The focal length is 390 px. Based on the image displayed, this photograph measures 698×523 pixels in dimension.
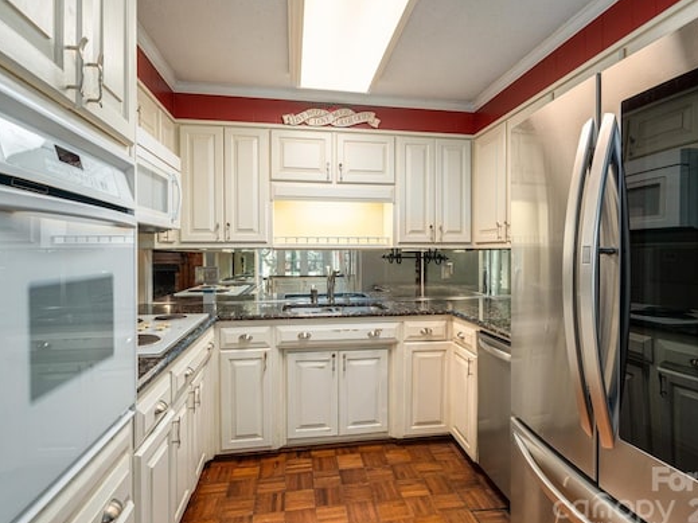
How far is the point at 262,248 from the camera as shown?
292 centimetres

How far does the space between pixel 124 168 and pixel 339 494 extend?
193 cm

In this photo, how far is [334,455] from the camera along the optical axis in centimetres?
256

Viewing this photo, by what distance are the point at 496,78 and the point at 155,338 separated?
269 centimetres

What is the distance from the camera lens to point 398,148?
304 cm

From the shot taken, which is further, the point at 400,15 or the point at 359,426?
the point at 359,426

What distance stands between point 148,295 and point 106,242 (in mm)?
2049

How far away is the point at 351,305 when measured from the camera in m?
3.03

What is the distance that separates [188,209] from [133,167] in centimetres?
178

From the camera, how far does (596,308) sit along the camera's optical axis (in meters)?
0.91

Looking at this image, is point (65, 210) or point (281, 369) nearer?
point (65, 210)

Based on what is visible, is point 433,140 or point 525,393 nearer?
point 525,393

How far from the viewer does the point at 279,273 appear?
314 cm

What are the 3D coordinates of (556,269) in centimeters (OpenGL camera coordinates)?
(61, -2, -113)

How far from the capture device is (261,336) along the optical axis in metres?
2.52

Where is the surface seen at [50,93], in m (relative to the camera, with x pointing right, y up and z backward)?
(-0.54, 0.31, -0.73)

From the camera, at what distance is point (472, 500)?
2058 mm

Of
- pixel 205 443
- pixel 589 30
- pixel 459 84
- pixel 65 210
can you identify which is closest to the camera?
pixel 65 210

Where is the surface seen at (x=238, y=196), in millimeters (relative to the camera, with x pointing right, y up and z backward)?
(-799, 471, -2865)

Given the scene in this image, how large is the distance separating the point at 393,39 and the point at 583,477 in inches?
86.2

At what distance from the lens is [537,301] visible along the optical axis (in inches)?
49.0

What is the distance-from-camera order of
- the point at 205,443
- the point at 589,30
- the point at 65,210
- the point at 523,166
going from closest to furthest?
the point at 65,210
the point at 523,166
the point at 589,30
the point at 205,443

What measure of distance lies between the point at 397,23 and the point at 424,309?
5.70 feet
